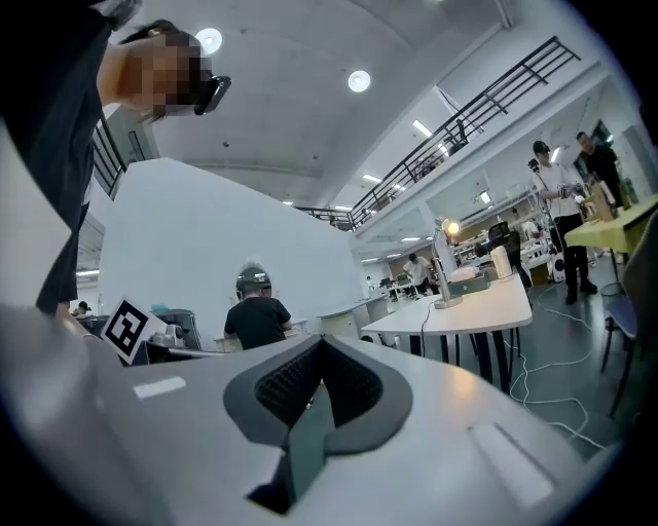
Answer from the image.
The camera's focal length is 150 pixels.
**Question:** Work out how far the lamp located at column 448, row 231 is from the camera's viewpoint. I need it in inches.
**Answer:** The lamp located at column 448, row 231 sits about 25.1in away.

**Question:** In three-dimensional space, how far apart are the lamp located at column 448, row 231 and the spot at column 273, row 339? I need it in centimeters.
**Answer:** 133.7cm

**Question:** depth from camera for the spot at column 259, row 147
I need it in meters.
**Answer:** The spot at column 259, row 147 sits about 4.430m away.

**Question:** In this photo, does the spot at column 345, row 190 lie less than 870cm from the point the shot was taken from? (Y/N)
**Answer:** Y.

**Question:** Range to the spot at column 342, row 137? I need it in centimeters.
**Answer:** About 465.0cm.

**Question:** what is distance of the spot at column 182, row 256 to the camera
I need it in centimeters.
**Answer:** Roughly 150.9cm from the viewpoint.

